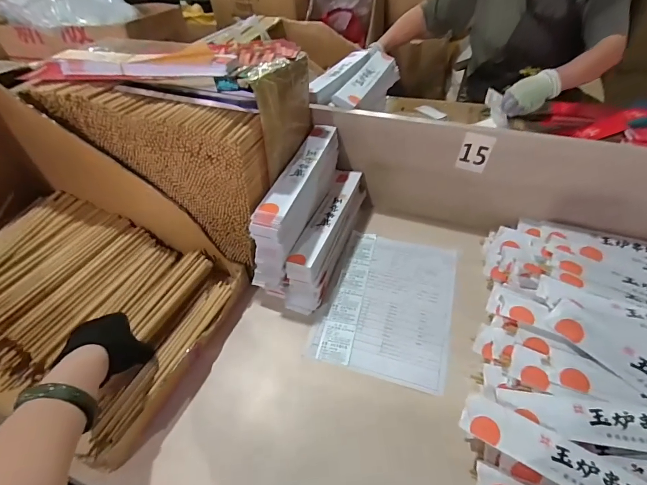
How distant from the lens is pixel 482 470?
0.39 meters

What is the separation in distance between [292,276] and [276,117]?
0.811ft

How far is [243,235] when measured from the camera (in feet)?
1.85

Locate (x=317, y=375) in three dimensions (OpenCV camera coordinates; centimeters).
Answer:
(-0.8, 18.7, 48.9)

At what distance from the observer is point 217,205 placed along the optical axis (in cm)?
54.5

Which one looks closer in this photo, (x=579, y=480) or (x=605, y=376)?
(x=579, y=480)

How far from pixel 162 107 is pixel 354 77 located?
0.40 meters

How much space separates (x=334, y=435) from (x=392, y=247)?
35.6 cm

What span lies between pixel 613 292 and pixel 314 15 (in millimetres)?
1491

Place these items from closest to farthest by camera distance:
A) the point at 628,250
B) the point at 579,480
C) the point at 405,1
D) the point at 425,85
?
the point at 579,480 < the point at 628,250 < the point at 405,1 < the point at 425,85

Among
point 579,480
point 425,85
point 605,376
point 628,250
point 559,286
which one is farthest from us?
point 425,85

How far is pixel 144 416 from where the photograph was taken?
430 mm

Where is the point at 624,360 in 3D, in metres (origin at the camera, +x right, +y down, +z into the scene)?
(0.352, 0.139, 0.405)

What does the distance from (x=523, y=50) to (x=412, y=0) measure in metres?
0.62

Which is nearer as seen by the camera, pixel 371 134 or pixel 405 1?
pixel 371 134

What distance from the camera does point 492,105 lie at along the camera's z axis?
0.91 m

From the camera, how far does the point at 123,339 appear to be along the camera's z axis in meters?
0.47

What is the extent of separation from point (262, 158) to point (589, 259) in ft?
1.71

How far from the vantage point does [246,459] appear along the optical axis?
41.7 centimetres

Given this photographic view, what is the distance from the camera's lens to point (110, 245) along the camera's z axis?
58.7cm

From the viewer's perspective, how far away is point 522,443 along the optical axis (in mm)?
373

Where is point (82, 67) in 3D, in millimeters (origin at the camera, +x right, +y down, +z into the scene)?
(-380, -276, 546)

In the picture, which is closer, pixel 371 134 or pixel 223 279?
pixel 223 279
